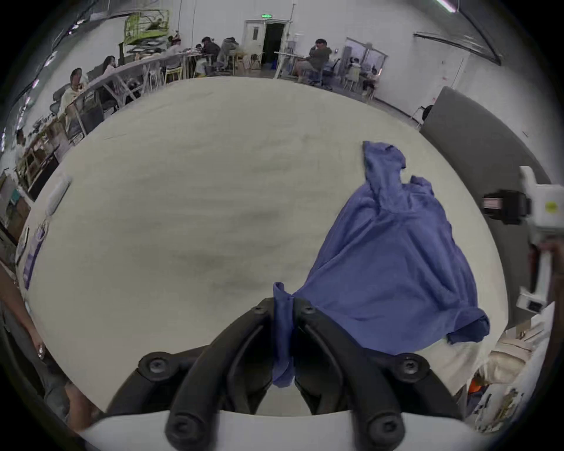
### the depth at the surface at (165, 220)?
18.7 cm

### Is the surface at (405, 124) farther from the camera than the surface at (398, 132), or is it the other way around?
the surface at (405, 124)

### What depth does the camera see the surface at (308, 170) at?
28.2 cm

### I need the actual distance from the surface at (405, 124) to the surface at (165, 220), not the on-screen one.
145.7 cm

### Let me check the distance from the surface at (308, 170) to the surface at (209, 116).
32.6 cm

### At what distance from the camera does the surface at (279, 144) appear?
31.7 cm

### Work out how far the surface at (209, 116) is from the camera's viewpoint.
36.4 cm

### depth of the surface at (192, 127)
32.2 cm

